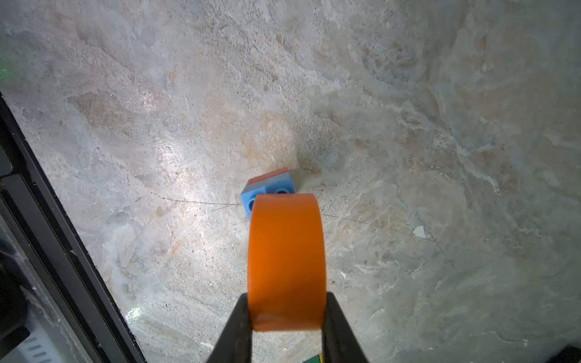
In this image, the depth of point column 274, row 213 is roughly 90 millimeters.
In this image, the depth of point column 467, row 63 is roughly 227 millimeters.
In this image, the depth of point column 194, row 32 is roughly 201 millimeters.
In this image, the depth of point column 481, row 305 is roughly 300 millimeters.
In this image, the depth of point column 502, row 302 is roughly 301 millimeters.
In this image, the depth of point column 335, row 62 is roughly 217 millimeters.
